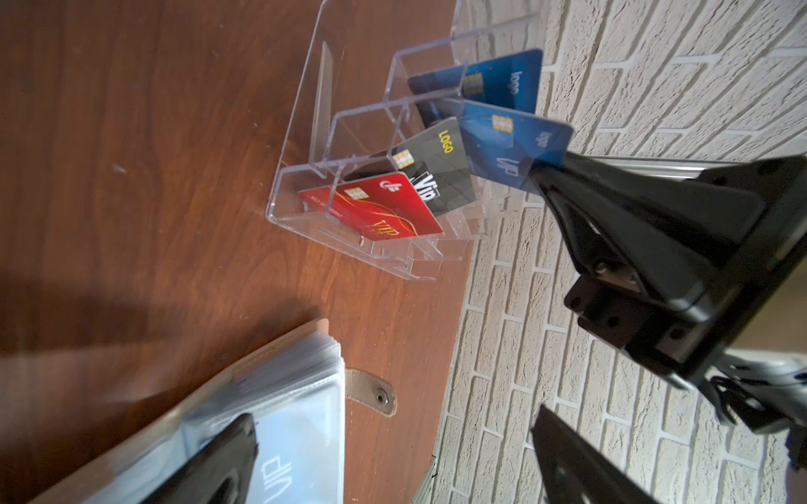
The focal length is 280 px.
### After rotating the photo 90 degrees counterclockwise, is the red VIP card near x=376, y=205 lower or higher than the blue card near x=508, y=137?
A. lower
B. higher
A.

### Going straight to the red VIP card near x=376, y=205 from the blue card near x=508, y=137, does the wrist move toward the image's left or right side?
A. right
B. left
B.

